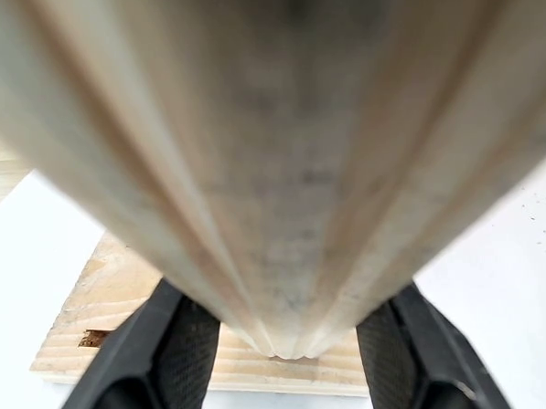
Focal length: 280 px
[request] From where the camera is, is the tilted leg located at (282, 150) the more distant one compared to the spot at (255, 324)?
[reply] Nope.
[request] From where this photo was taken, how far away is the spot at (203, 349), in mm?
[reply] About 71 millimeters.
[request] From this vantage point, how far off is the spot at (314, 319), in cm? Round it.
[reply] About 7 centimeters.
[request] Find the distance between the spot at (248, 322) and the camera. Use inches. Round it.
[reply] About 3 inches.
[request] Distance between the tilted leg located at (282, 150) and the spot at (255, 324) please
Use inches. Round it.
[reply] About 2 inches.
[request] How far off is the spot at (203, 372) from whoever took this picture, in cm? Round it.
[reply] About 7 centimeters.
